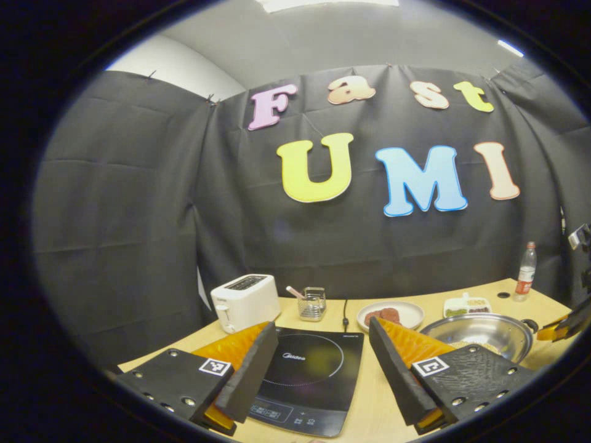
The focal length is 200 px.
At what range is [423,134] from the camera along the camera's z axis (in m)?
0.67

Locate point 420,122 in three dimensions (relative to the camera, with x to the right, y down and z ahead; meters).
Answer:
(0.562, -0.544, 0.676)

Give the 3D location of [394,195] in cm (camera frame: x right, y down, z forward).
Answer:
(39.3, -12.0, 71.2)

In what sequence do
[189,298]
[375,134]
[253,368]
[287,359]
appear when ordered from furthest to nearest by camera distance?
1. [189,298]
2. [375,134]
3. [287,359]
4. [253,368]

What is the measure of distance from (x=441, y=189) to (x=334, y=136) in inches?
21.43

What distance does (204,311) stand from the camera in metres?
0.89

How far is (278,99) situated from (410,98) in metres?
0.74

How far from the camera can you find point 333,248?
2.583 ft

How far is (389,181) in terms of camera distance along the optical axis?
71.6cm

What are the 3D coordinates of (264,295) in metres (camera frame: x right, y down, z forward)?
(-0.109, 0.273, 0.604)

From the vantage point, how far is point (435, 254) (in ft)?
2.10

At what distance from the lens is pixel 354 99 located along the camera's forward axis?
0.80m

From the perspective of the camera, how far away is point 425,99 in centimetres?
66.2

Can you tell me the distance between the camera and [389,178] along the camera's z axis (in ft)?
2.35

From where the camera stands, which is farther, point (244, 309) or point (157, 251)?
point (157, 251)

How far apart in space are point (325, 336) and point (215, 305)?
0.33 m

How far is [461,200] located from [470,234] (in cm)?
16.9

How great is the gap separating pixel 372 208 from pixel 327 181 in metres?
0.23

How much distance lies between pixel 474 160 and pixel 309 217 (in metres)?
0.84

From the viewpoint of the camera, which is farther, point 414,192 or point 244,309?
point 414,192

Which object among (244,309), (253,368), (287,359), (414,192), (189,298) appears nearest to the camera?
(253,368)

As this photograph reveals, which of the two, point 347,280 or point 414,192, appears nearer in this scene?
point 414,192

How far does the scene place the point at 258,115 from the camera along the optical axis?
98.8 cm
